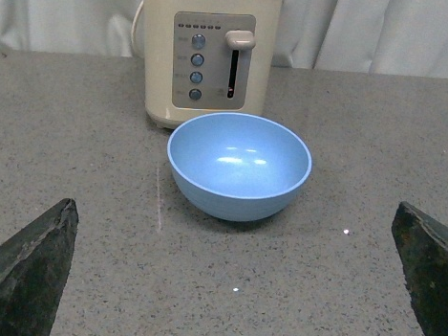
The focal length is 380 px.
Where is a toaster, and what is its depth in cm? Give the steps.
Position in the image: (212, 3)
Opposite edges: (144, 38), (274, 38)
Apparent size = 274 − 144 = 130 px
True size ≈ 14.5 cm
Distance from the camera = focal length × true size ÷ apparent size = 380 × 14.5 ÷ 130 = 42.4 cm
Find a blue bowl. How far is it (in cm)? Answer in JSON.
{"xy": [240, 166], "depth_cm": 42.3}
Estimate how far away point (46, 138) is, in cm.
46.8
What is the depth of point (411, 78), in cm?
70.7
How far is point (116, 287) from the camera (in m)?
0.297
